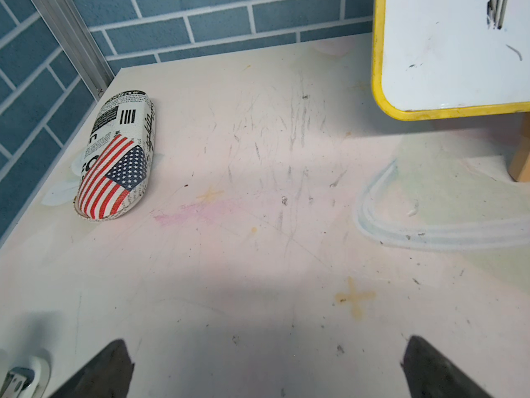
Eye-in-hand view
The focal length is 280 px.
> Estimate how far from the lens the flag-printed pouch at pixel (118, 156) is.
I'd estimate 23.5 cm.
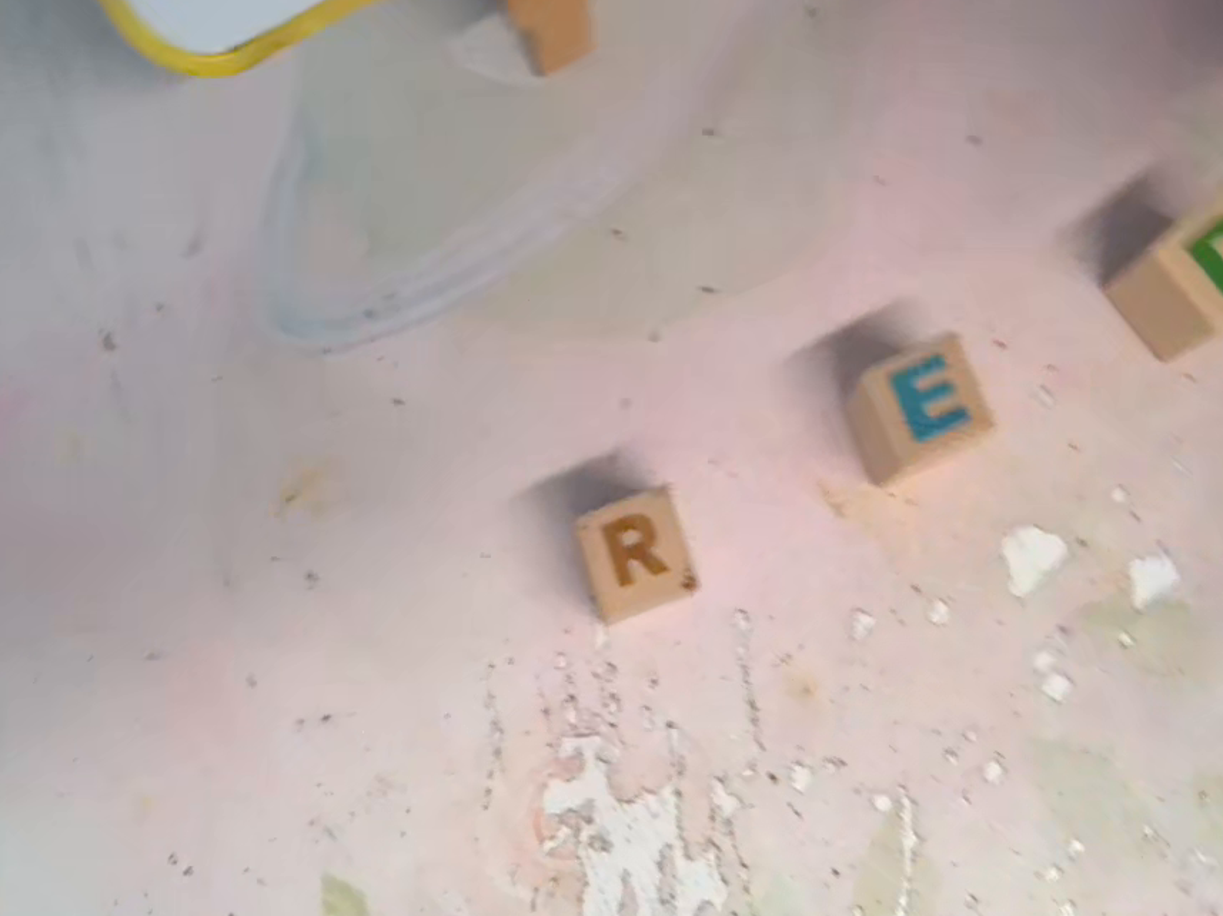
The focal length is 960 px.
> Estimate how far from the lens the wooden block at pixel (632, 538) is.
I'd estimate 27.7 cm.
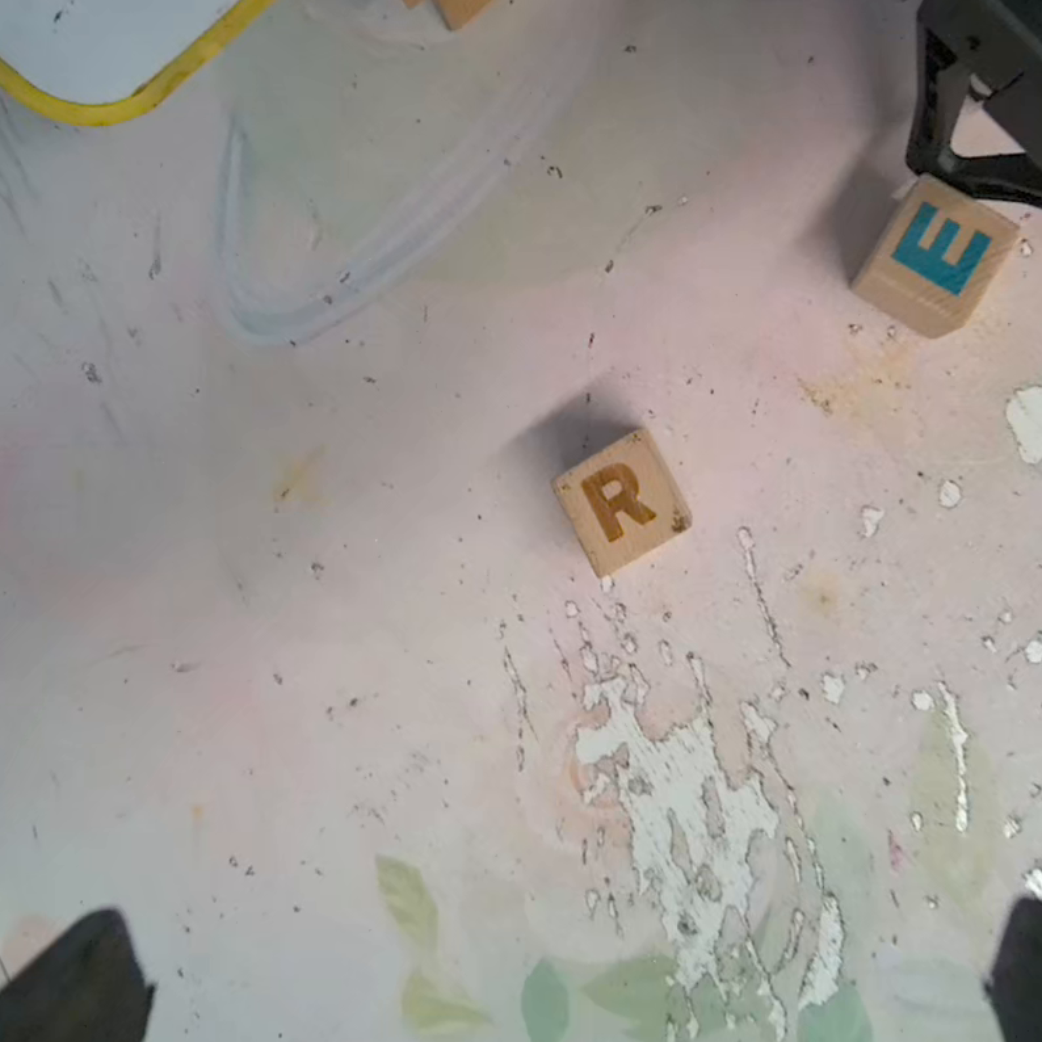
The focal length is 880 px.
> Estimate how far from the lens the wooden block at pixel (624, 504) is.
I'd estimate 24.5 cm.
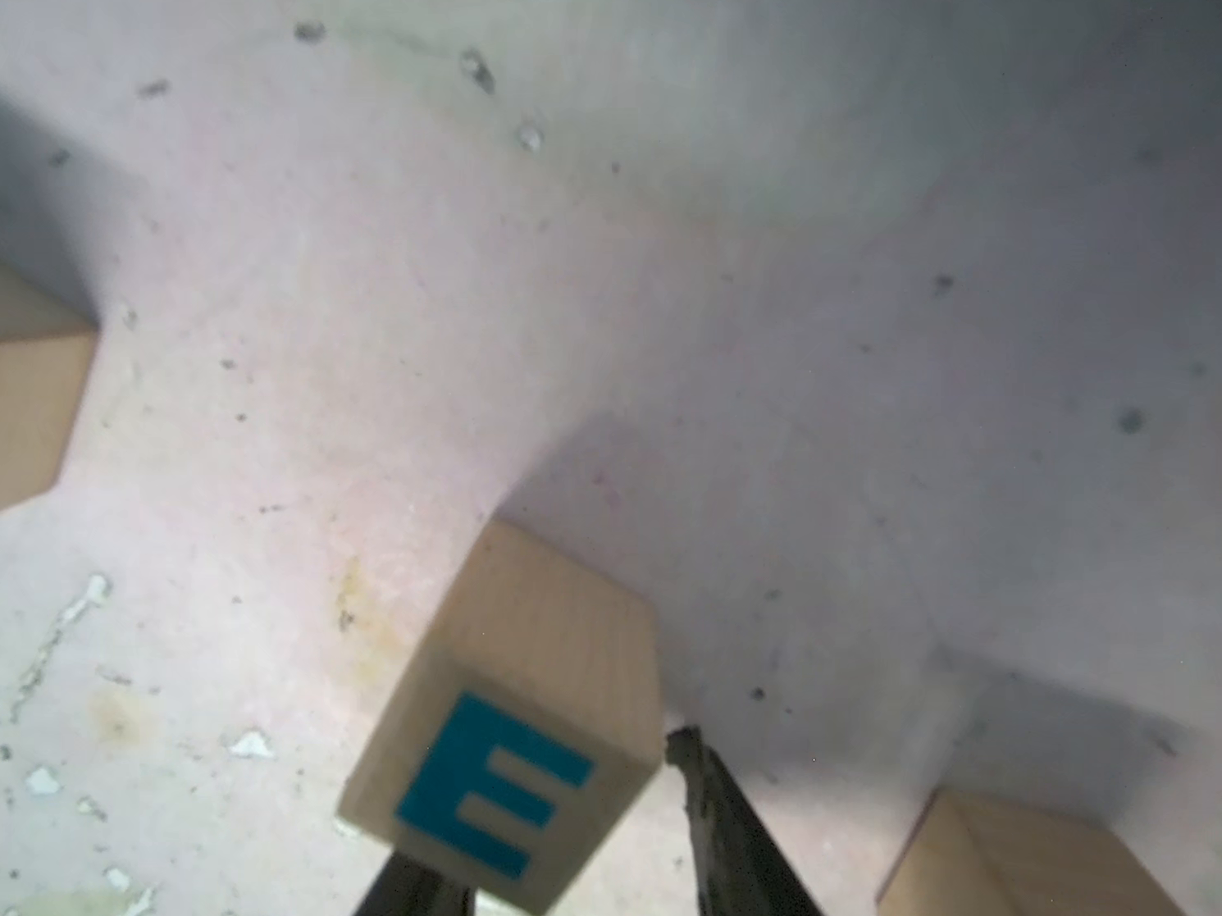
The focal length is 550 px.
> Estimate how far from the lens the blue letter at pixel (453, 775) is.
I'd estimate 6.0 cm.
